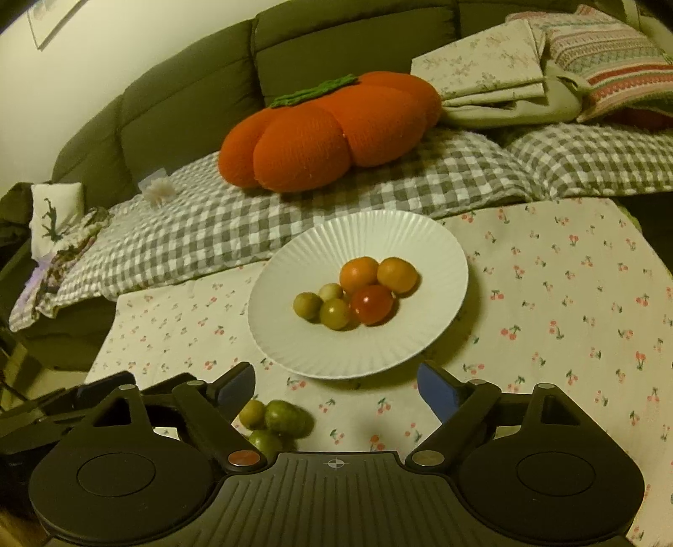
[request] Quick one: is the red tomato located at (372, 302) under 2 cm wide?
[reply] no
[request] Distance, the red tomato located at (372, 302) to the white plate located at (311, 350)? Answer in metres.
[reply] ~0.066 m
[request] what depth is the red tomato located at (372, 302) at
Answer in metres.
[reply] ~0.269 m
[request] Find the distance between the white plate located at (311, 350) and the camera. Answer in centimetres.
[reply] ~26.1 cm
